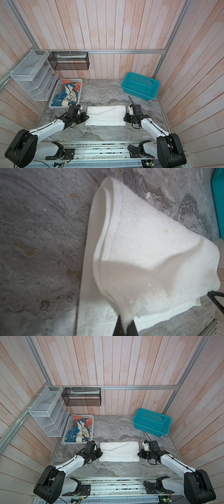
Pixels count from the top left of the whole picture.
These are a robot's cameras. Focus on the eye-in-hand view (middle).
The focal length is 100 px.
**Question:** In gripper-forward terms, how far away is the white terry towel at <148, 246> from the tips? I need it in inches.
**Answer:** It's 2.9 inches.

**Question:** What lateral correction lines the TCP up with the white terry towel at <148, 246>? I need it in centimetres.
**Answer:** About 3.4 centimetres right, I think.

